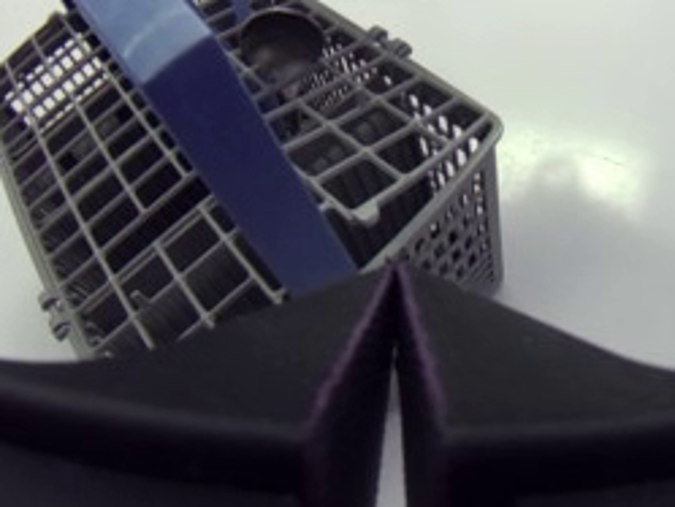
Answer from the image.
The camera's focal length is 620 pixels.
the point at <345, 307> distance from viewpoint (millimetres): 84
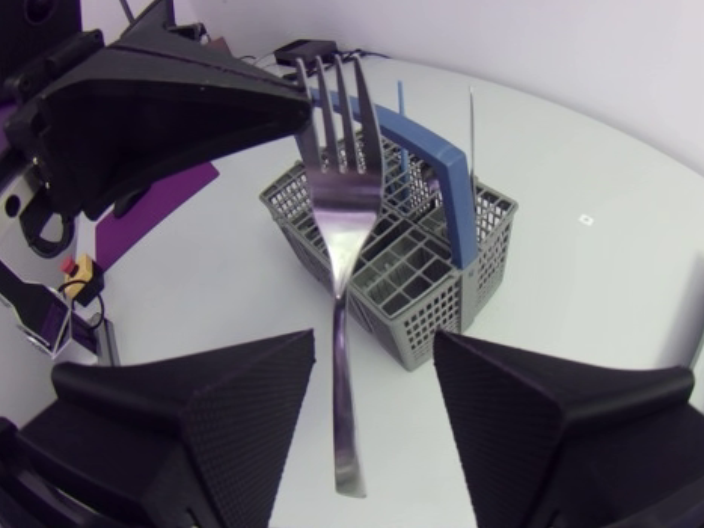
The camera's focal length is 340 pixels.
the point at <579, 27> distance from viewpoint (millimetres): 382
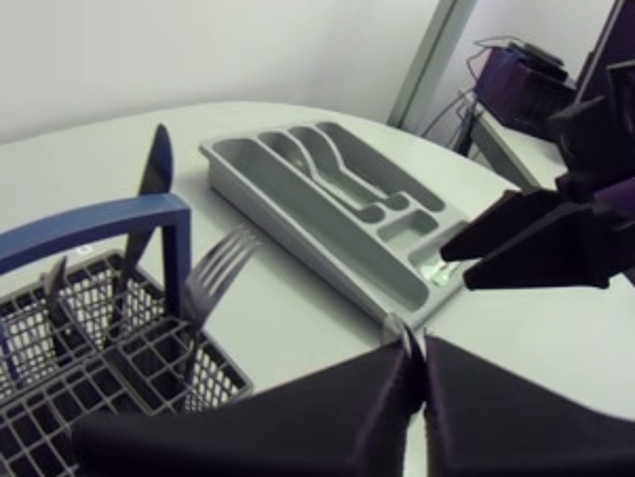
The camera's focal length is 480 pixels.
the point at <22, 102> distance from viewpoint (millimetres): 584
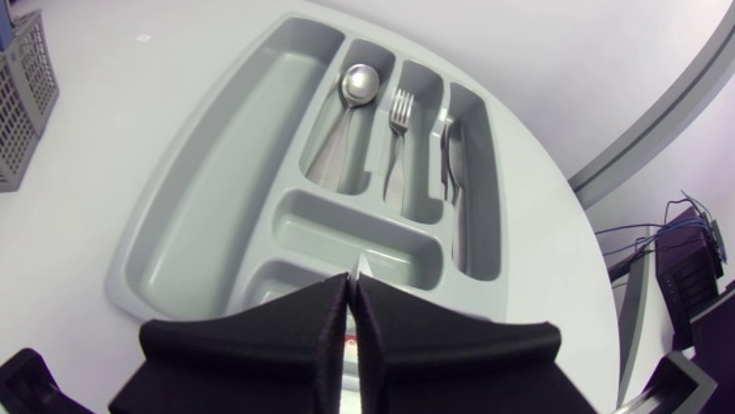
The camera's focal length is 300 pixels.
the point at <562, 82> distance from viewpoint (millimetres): 529
